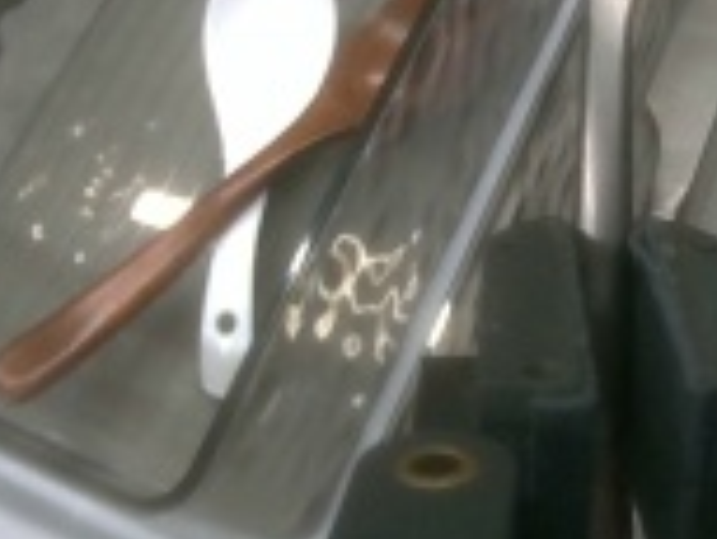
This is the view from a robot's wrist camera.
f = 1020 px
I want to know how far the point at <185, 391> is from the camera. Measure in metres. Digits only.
0.295
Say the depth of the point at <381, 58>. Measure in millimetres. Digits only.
294
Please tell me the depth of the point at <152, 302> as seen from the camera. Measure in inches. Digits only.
11.3
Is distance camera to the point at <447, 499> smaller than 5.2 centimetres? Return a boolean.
False
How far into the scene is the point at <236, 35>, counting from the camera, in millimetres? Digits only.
313
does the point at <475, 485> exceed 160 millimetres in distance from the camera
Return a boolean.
False
